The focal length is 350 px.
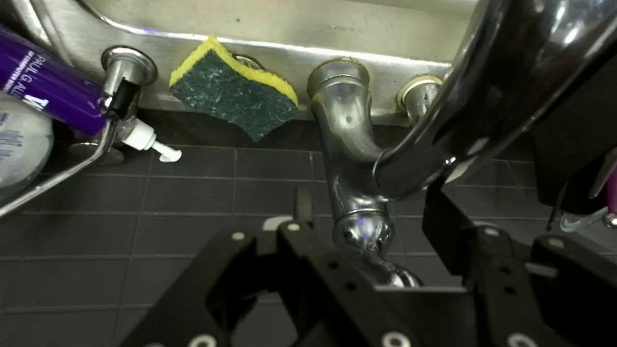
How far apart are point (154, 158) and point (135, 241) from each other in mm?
105

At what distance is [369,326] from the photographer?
72 mm

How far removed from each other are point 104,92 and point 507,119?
30.2cm

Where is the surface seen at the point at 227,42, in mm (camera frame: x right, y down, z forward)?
(-74, -119, 317)

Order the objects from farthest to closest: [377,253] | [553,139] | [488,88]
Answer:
1. [553,139]
2. [377,253]
3. [488,88]

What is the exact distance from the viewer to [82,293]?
365 millimetres

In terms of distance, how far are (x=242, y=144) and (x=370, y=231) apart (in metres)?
0.245

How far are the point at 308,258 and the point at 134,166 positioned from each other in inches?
15.89

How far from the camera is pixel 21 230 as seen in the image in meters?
0.398

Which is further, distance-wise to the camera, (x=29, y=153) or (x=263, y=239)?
(x=29, y=153)

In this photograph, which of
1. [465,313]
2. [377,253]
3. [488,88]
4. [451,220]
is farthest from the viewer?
[377,253]

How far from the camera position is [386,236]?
25.4cm

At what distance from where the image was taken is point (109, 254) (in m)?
0.387

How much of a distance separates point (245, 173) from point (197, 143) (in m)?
0.068

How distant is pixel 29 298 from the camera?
36.1 cm

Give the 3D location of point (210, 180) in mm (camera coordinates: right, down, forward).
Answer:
(-123, 7, 437)

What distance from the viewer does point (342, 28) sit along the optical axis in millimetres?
323

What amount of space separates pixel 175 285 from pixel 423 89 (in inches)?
13.46

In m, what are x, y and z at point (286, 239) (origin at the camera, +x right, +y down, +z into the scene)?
(-0.008, 0.021, 0.116)

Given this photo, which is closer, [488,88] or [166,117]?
[488,88]

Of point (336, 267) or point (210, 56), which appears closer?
point (336, 267)

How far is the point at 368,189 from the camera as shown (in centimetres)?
22.6

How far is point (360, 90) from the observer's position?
32.2 centimetres
